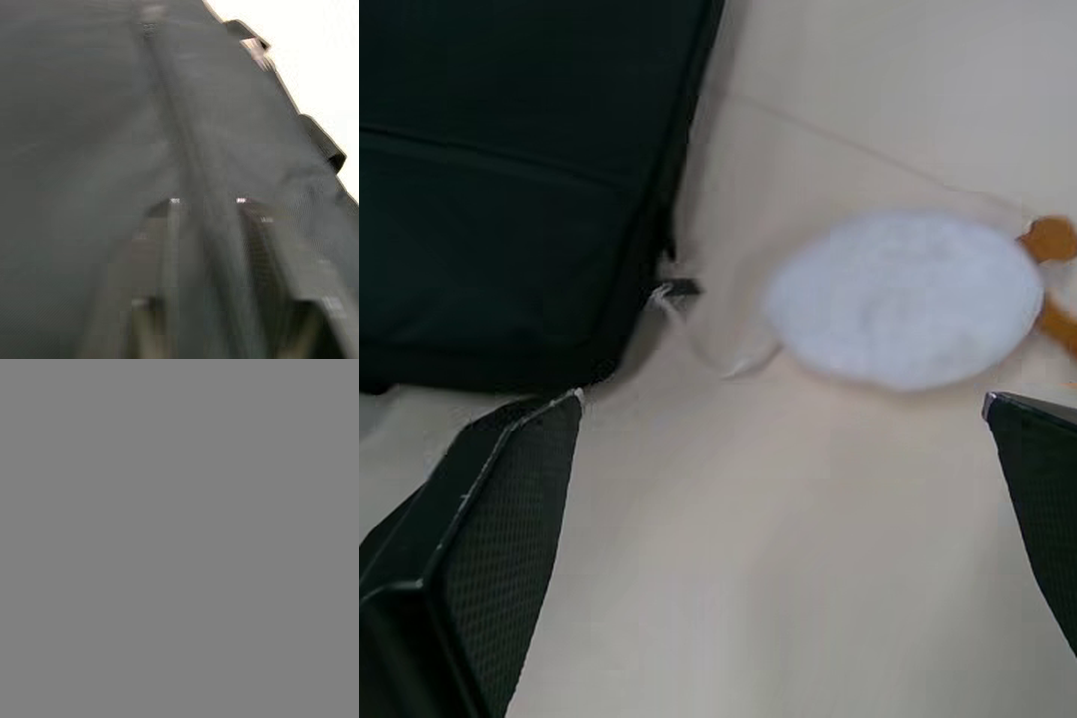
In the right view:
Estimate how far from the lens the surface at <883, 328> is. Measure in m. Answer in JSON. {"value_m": 0.219}
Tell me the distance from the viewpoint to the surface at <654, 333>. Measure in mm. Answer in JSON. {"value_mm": 249}
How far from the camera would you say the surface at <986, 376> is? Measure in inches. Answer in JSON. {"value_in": 8.9}
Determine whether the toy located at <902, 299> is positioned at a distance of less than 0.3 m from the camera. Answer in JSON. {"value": true}
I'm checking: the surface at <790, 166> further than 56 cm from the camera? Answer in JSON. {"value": false}
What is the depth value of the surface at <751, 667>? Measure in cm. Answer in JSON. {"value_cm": 18.2}
